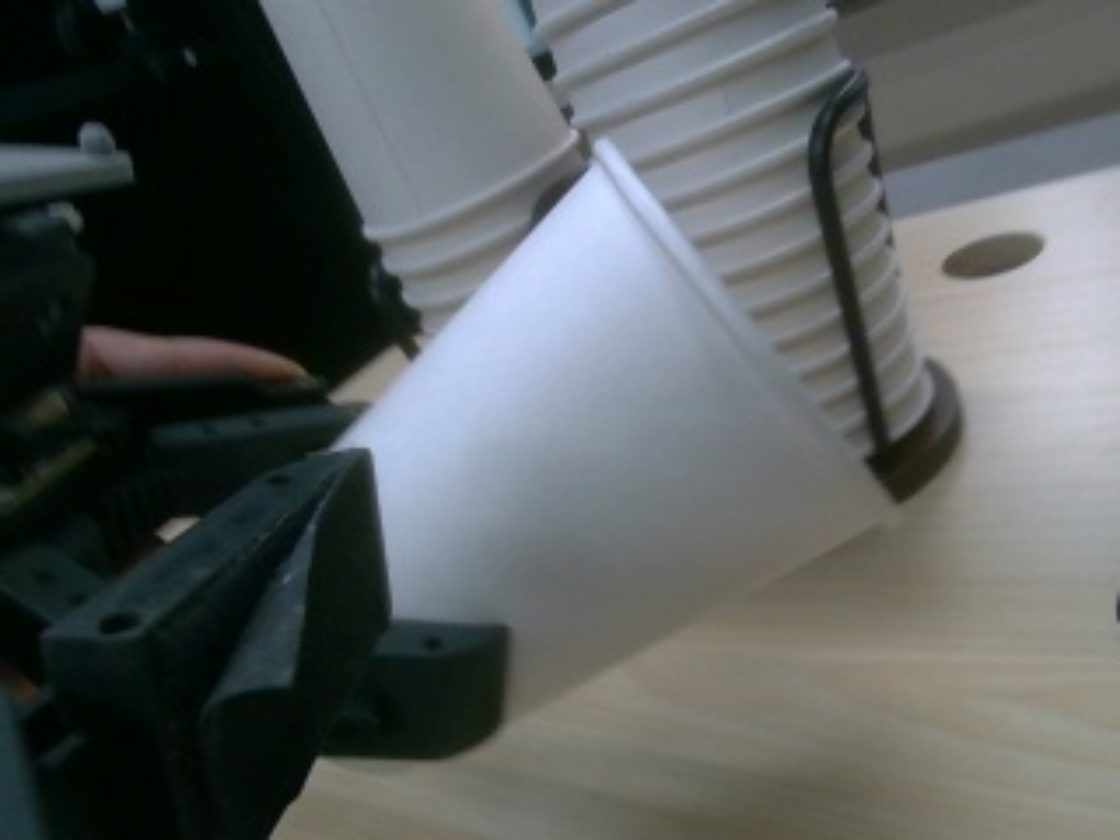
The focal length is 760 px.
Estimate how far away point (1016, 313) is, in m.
0.33
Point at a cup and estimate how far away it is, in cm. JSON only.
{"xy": [621, 470], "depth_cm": 11.5}
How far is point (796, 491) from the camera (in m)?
0.12
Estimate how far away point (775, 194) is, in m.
0.22
